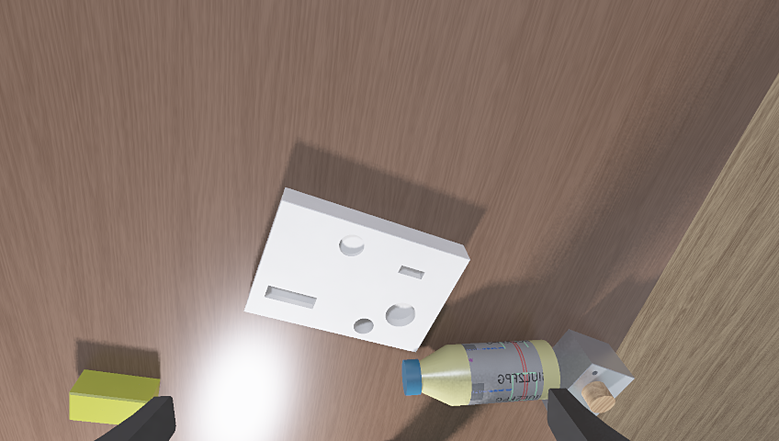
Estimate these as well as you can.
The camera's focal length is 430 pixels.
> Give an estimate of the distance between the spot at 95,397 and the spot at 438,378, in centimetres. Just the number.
28
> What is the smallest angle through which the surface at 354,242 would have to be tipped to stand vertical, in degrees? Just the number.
89
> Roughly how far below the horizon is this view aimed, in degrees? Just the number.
61
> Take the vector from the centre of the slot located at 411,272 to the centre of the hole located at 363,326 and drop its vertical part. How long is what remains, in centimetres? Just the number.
6
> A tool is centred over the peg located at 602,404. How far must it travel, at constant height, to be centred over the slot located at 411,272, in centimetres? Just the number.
21
